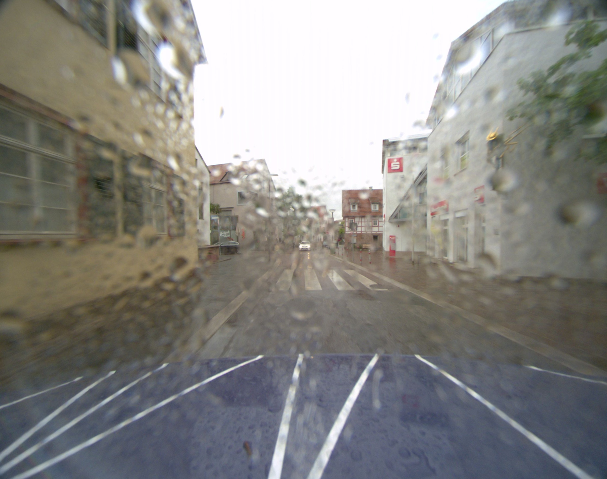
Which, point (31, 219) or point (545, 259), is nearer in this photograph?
point (31, 219)

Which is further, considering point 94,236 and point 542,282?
point 542,282

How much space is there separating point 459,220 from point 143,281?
13.1m

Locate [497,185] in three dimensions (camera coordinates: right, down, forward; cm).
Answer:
(651, -182, 764)

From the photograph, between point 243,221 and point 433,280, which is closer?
point 433,280

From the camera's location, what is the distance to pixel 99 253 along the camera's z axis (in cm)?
354

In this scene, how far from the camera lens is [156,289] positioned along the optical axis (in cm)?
475

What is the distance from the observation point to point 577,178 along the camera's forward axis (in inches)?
288

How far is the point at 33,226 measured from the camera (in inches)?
112

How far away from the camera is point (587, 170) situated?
724 cm

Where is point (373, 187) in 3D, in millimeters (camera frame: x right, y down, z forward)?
(12787, -9374, 41314)

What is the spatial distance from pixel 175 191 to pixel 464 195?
11850mm

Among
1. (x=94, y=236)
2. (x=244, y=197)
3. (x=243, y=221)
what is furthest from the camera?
(x=244, y=197)

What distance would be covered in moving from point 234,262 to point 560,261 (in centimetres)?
1513

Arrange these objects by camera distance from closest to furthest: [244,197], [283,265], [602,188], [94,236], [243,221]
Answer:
[94,236]
[602,188]
[283,265]
[243,221]
[244,197]

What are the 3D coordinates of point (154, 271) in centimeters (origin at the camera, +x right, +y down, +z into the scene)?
(-319, 69, 481)

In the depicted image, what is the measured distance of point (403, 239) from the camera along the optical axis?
63.3 ft

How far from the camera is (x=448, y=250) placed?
44.4ft

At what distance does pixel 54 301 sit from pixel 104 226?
1.23 m

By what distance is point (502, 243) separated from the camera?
7.86 metres

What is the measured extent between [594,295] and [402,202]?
1320 cm

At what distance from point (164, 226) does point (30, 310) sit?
2.94m

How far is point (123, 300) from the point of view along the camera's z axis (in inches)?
154
